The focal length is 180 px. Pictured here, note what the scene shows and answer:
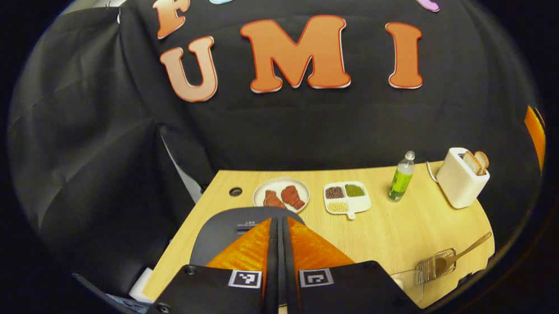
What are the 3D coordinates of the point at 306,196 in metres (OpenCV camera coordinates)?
(0.096, 0.164, 0.629)

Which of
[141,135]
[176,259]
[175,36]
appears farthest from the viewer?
[141,135]

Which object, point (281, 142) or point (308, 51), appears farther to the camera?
point (281, 142)

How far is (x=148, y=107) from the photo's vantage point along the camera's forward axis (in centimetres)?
73.8

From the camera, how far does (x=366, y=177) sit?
2.238ft

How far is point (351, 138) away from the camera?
684mm

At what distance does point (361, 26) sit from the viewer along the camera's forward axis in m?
0.398

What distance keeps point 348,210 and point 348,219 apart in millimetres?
38

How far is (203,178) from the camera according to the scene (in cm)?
111.3

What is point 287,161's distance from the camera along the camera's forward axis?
818 mm

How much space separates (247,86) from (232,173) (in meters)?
0.468

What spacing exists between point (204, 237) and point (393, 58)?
796 millimetres

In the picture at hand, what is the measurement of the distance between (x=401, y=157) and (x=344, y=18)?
68.5 centimetres

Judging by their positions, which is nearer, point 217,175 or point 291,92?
point 291,92

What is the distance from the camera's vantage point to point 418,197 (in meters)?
0.509

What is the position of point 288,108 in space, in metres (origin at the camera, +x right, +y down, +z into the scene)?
(0.034, -0.205, 0.650)

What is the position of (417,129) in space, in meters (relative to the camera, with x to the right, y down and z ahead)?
(0.588, -0.116, 0.589)

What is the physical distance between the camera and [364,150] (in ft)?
2.303

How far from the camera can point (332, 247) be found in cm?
10.0

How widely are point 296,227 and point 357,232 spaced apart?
1.430 feet

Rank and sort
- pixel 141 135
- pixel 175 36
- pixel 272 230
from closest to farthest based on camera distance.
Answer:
pixel 272 230 → pixel 175 36 → pixel 141 135

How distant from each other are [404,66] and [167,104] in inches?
43.20

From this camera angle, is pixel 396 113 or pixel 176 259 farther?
pixel 396 113
